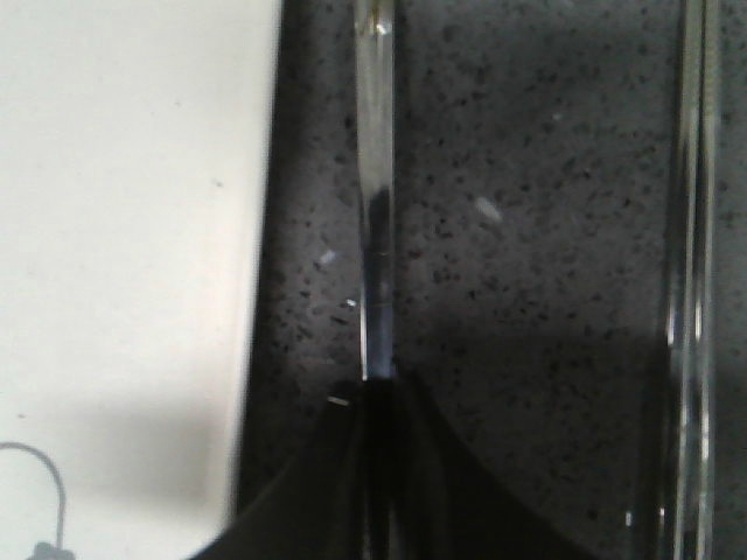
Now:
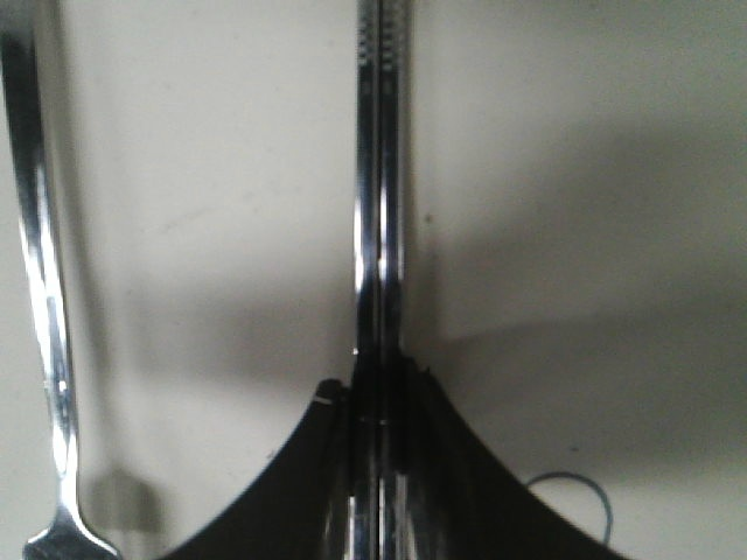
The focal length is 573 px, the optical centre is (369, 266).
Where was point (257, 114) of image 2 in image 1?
out of view
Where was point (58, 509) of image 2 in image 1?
out of view
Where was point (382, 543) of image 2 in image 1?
out of view
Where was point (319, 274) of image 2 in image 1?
out of view
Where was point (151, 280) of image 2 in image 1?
out of view
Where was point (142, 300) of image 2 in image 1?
out of view
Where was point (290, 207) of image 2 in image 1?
out of view
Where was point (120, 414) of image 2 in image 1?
out of view
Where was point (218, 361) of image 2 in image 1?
out of view
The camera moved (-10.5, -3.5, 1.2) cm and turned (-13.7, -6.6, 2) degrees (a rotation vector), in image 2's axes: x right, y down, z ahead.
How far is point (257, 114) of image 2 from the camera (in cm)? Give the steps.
Match in image 1: out of view, so can't triangulate
Depth by eye ≈ 11.3 cm
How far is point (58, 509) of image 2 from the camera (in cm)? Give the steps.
Match in image 1: out of view, so can't triangulate
Depth by eye ≈ 13.3 cm
